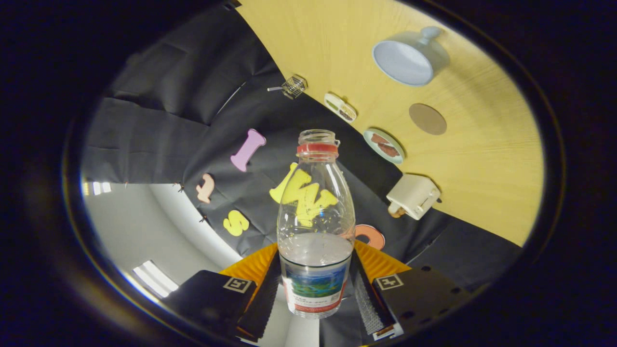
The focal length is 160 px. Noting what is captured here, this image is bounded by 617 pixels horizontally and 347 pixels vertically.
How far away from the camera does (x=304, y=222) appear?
0.10 metres

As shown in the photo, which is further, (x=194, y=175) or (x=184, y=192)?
(x=184, y=192)

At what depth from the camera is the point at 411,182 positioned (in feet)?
1.78

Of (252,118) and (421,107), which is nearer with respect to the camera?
(421,107)

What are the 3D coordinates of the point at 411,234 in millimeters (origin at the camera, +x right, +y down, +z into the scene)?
(600, 387, 768)

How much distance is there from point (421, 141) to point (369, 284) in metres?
0.43

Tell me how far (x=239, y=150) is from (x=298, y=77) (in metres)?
0.67

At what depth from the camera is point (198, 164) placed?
1.07 meters

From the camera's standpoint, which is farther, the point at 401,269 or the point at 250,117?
the point at 250,117

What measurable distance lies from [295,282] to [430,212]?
95.9 cm

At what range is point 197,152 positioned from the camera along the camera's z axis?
1055 millimetres

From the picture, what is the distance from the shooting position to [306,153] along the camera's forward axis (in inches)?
4.22

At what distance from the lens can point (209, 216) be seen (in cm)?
115.4

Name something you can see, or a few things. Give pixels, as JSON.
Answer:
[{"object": "worktop", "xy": [482, 159]}]

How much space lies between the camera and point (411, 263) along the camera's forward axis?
0.71m

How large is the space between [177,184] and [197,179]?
0.47 meters

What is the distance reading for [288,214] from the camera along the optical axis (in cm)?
10.2

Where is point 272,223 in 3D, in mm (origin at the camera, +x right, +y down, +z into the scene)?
(-270, 343, 1003)
